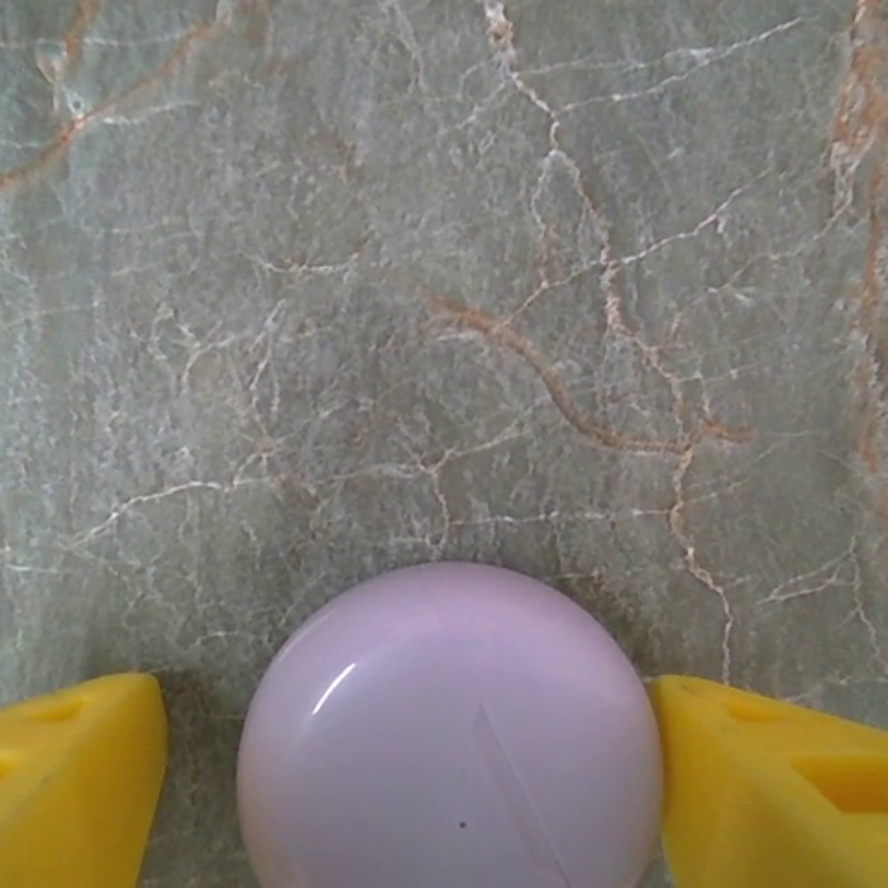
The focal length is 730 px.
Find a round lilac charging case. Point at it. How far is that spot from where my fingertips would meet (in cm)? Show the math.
Where the fingertips would meet: pixel (404, 710), depth: about 9.3 cm
Round lilac charging case: pixel (454, 729), depth: about 7.6 cm
Ahead = object depth - fingertip depth = 7.6 - 9.3 = -1.7 cm
Right of the fingertips: about 0.5 cm
Down from the fingertips: about -0.5 cm
Distance = sqrt(ahead^2 + right^2 + down^2) = sqrt((-1.7)^2 + 0.5^2 + (-0.5)^2) = 1.8 cm
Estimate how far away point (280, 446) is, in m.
0.092
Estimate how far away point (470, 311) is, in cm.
9.3
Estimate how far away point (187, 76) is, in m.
0.088
